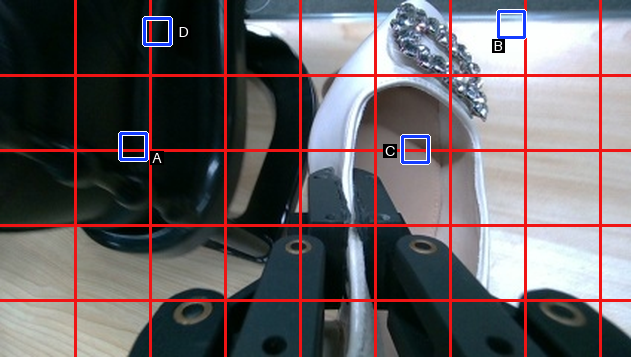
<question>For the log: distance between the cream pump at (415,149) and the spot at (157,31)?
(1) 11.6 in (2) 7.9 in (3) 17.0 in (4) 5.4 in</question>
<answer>4</answer>
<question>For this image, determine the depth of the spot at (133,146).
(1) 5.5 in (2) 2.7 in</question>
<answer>1</answer>
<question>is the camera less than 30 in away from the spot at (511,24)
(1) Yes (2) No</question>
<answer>1</answer>
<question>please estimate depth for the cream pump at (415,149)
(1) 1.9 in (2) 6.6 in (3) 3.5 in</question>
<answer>2</answer>
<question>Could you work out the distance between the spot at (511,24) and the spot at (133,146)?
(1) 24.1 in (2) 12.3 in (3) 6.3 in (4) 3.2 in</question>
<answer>2</answer>
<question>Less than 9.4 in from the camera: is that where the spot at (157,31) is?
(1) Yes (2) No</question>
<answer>1</answer>
